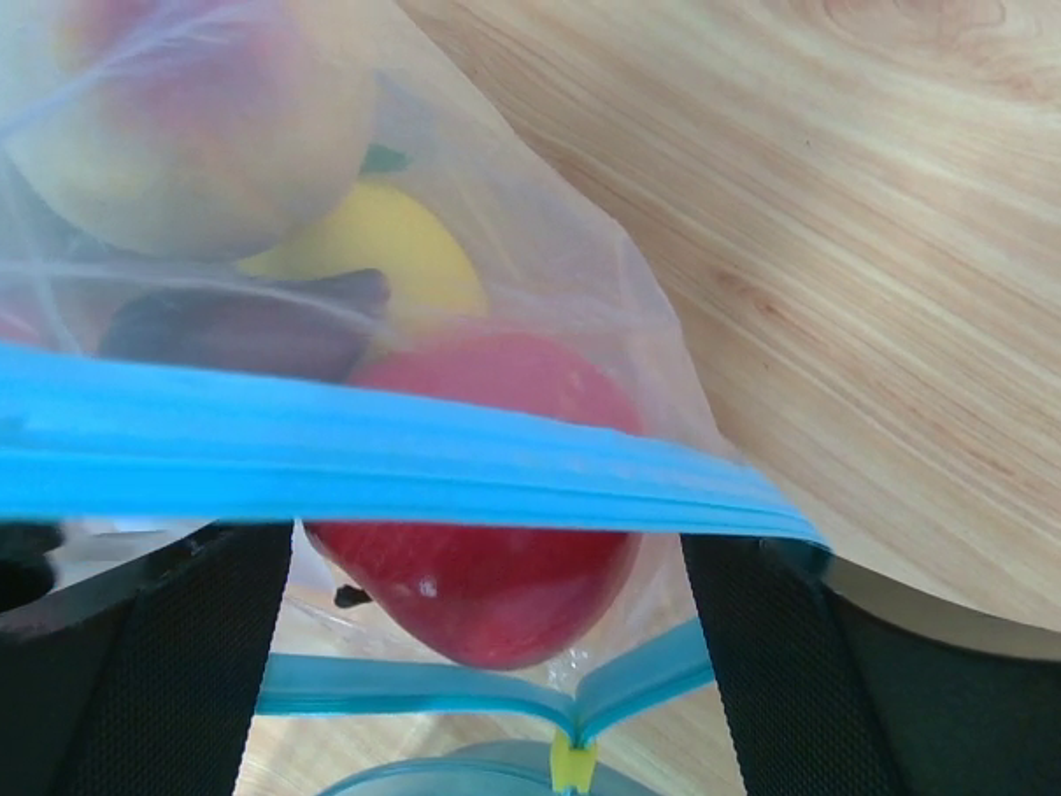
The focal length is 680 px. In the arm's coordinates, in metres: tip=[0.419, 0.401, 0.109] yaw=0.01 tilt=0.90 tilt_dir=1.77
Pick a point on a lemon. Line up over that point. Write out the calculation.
Lemon: at (381, 228)
Going straight down, the gripper lands at: (487, 510)
Gap right in the picture ≈ -0.057 m
Gap up in the picture ≈ 0.089 m
Picture right, in the arm's axes = (cos(yaw), sin(yaw)) = (cos(0.01), sin(0.01)) = (1.000, 0.010)
Picture up, in the arm's axes = (-sin(yaw), cos(yaw)) = (-0.010, 1.000)
Move = gap right × picture right + gap up × picture up = -0.057 × (1.000, 0.010) + 0.089 × (-0.010, 1.000) = (-0.058, 0.088) m
Goal = tip + move = (0.419, 0.401) + (-0.058, 0.088) = (0.361, 0.489) m
Length of the move = √((-0.058)² + 0.088²) = 0.105 m
Already lined up (within 0.02 m)? 0.105 ≥ 0.02, so no
